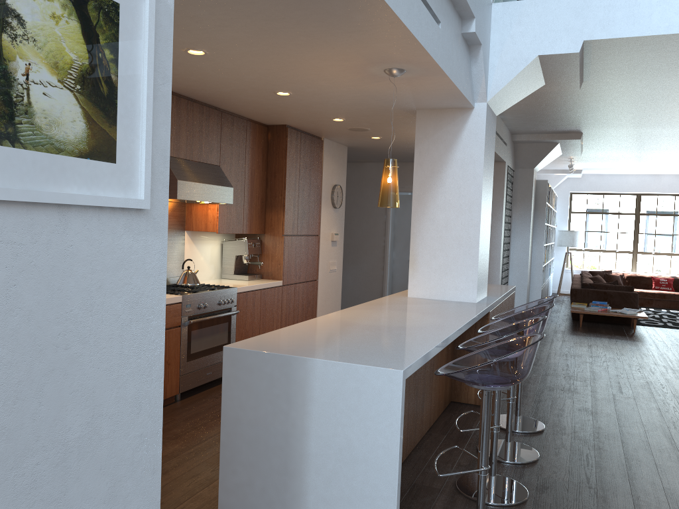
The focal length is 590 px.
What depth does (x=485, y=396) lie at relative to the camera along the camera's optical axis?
8.83 ft

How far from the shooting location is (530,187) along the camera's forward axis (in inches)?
383

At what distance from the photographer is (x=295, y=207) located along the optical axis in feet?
21.0

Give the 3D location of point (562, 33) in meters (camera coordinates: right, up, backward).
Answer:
(1.77, 1.75, -4.65)

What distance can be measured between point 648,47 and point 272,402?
413 cm

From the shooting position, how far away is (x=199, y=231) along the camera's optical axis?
583cm

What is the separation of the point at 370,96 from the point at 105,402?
3.86 meters

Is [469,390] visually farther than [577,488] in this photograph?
Yes

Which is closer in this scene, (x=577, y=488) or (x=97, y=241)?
(x=97, y=241)

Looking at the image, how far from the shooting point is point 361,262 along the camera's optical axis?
9.54 m

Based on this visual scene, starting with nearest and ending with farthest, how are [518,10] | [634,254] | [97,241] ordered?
[97,241]
[518,10]
[634,254]

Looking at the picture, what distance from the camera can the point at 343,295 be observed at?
31.8 feet

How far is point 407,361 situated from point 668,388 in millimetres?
4340

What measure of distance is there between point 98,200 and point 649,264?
50.6 feet

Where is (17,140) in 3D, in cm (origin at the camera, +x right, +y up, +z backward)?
(-54, 19, -99)

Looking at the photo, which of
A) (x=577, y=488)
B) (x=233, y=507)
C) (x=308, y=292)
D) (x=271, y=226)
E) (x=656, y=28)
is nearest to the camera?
(x=233, y=507)

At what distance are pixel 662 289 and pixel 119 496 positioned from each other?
13.8m

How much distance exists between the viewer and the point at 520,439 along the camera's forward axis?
4.18 meters

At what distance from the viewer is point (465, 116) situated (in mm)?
4964

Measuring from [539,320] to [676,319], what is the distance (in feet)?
29.6

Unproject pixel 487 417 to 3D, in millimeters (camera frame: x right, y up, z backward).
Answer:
(676, -746, -2693)

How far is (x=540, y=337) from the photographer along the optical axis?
2.64 m

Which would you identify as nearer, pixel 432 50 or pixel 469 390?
pixel 432 50
